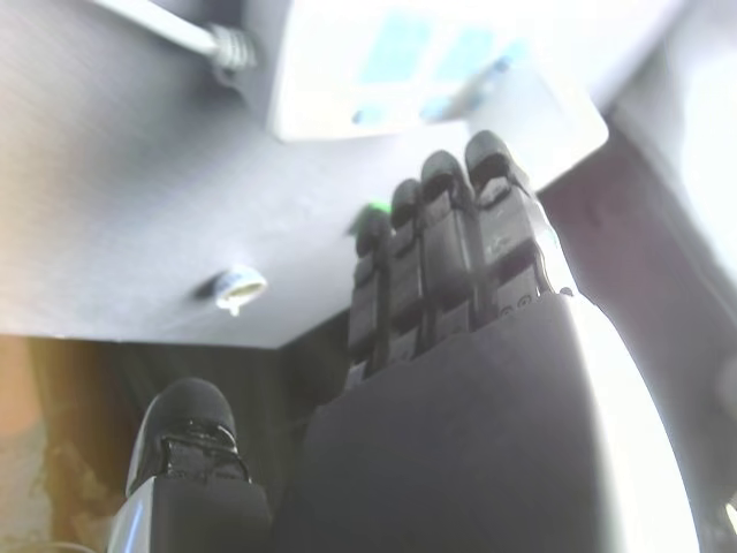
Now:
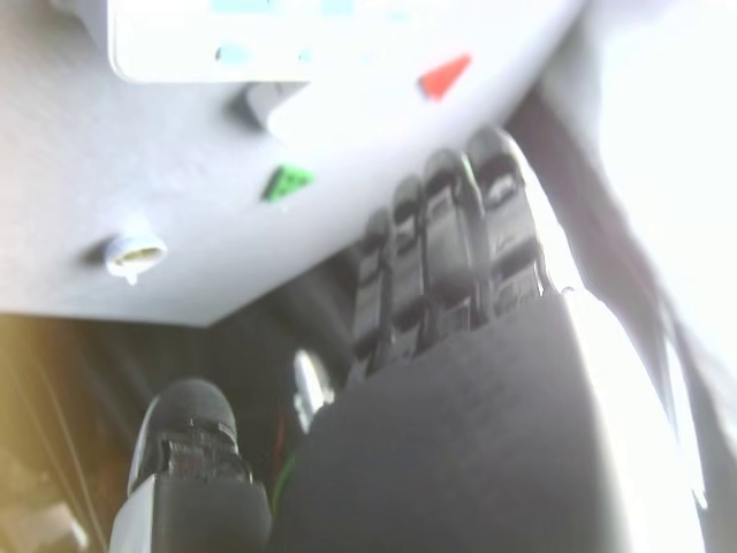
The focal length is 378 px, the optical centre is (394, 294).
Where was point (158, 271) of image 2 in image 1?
[255, 302]
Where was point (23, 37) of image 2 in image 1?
[191, 108]
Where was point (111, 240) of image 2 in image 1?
[220, 276]
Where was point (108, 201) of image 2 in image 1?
[225, 242]
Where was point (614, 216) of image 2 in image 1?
[697, 240]
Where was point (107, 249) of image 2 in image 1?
[217, 285]
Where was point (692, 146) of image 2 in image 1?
out of view
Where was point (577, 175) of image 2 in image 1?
[655, 199]
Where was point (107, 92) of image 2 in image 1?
[245, 150]
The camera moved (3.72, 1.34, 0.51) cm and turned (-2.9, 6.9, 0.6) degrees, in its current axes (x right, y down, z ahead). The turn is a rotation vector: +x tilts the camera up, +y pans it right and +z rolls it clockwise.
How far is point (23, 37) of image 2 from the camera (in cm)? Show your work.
Same point in image 1: (191, 108)
Lens distortion: too large to triangulate
Estimated depth ≈ 13.9 cm
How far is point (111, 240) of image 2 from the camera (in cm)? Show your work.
Same point in image 1: (220, 276)
Lens distortion: small
Without the rotation = (220, 276) rotated by (2.9, -6.9, -0.6) degrees = (160, 257)
Shift in x = 160 - 111 = 49 px
Pixels from centre = 160 - 394 = -234 px
Depth = (focal length · move right - pixels from centre · move ahead) / shift = (378 · 3.72 - (-234) · 0.51) / 49 = (1406.16 - (-119.34)) / 49 = 1525.5 / 49 = 31.1 cm
